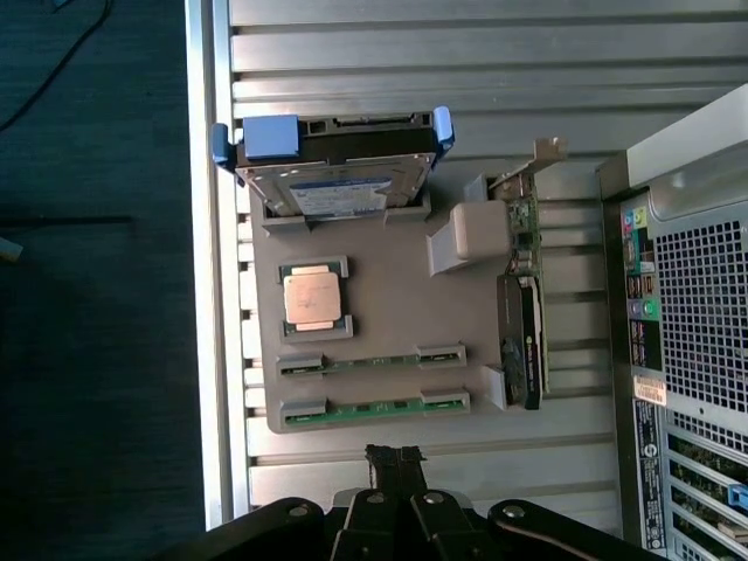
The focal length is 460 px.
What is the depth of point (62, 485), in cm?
118.8
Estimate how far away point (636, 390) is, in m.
0.363
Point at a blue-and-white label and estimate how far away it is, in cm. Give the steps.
Position in the image: (344, 198)
Opposite edges: (296, 201), (384, 195)
Size in pixels = √((384 − 296)² + (201 − 195)²) = 88 px
True size ≈ 5.8 cm
Distance from the camera = focal length × true size ÷ size in pixels = 460 × 5.8 ÷ 88 = 30.3 cm
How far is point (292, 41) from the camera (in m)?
0.391
